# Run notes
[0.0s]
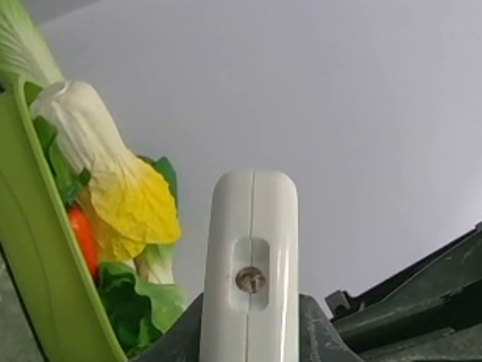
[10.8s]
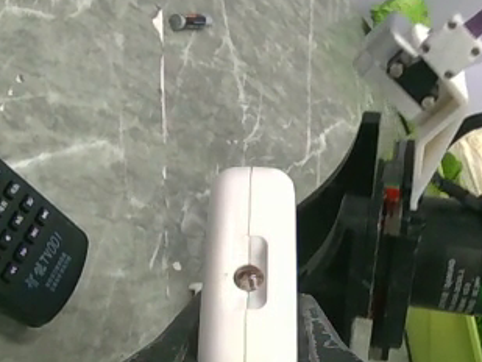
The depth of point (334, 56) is 69.5 centimetres.
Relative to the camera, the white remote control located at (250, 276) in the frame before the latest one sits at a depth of 10.4 centimetres.
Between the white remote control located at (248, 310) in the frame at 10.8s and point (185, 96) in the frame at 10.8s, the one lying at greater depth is point (185, 96) in the frame at 10.8s.
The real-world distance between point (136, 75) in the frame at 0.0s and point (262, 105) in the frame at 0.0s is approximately 19.6 centimetres.
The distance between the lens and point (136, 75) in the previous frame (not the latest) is 94.5 centimetres.
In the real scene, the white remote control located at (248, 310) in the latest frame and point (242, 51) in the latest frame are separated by 42.0 centimetres, point to point.
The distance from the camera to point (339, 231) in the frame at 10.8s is 24.2 centimetres.
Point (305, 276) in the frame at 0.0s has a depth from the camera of 85.1 centimetres.
